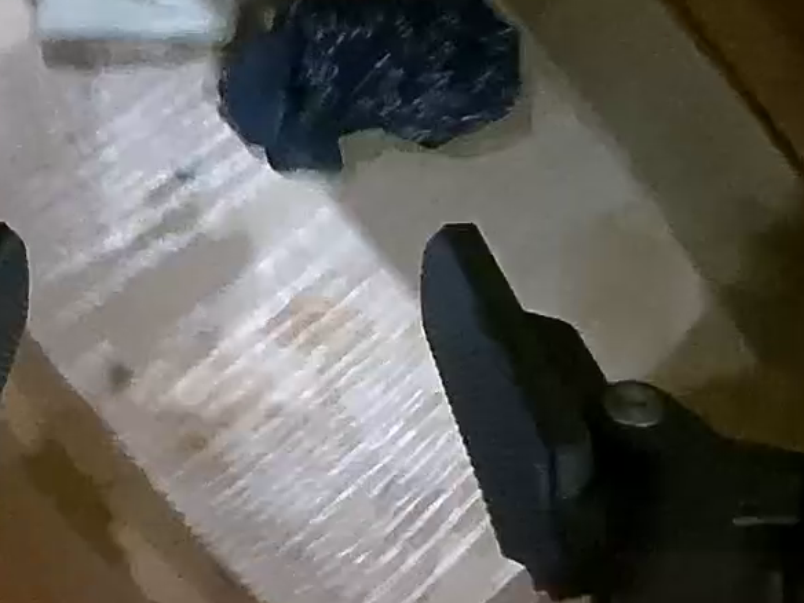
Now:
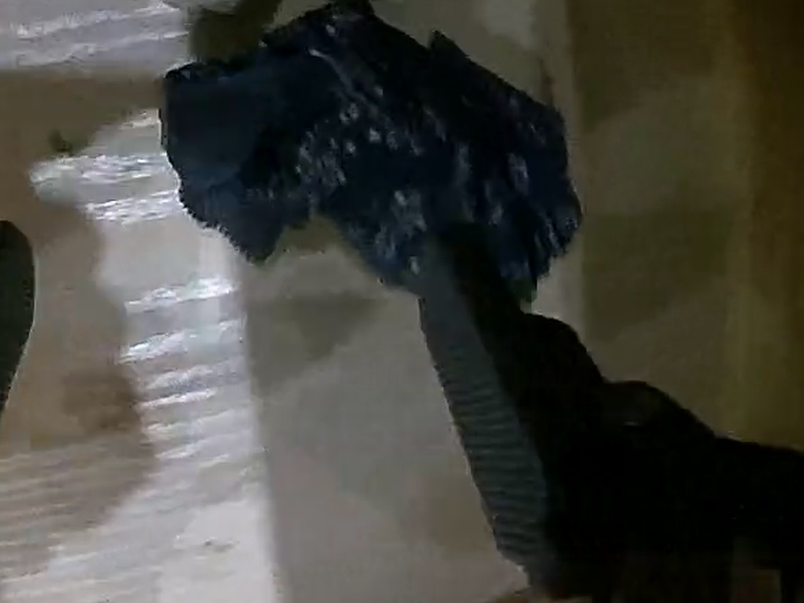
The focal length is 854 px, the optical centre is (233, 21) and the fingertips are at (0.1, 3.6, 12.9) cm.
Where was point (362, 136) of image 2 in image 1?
[334, 41]
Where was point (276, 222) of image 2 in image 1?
[328, 134]
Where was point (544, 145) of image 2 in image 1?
[462, 1]
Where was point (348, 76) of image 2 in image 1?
[312, 18]
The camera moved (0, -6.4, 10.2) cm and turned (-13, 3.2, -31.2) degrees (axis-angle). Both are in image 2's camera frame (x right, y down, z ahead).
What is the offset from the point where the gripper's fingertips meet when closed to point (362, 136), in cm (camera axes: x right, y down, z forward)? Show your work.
Match in image 1: (334, 41)
Lens distortion: small
With the camera's turn undone = (334, 41) rotated by (13, -3.2, 31.2) degrees = (316, -107)
Parallax in y = -107 - 136 = -243 px
Pixels from centre = -107 - 21 = -128 px
Depth = (focal length * move down - pixels from centre * move ahead) / parallax = (854 * (-6.4) - (-128) * 10.2) / (-243) = (-5465.6 - (-1305.6)) / (-243) = -4160 / (-243) = 17.1 cm
Right of the camera = (x - centre x) * depth / focal length = (362 - 233) * 17.1 / 854 = 2.6 cm
Down from the camera = (y - centre y) * depth / focal length = (136 - 21) * 17.1 / 854 = 2.3 cm
Offset = (right, down, depth) - fingertips = (2.6, 2.3, 17.1) - (0.1, 3.6, 12.9) = (2.5, -1.3, 4.2) cm
Between the fingers? no
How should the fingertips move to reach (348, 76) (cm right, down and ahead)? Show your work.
Match in image 1: (312, 18)
Lens distortion: small
With the camera's turn undone = (312, 18) rotated by (13, -3.2, 31.2) degrees = (310, -139)
Parallax in y = -139 - 76 = -215 px
Pixels from centre = -139 - 21 = -160 px
Depth = (focal length * move down - pixels from centre * move ahead) / parallax = (854 * (-6.4) - (-160) * 10.2) / (-215) = (-5465.6 - (-1632)) / (-215) = -3833.6 / (-215) = 17.8 cm
Right of the camera = (x - centre x) * depth / focal length = (348 - 233) * 17.8 / 854 = 2.4 cm
Down from the camera = (y - centre y) * depth / focal length = (76 - 21) * 17.8 / 854 = 1.1 cm
Offset = (right, down, depth) - fingertips = (2.4, 1.1, 17.8) - (0.1, 3.6, 12.9) = (2.3, -2.5, 4.9) cm
Between the fingers? no
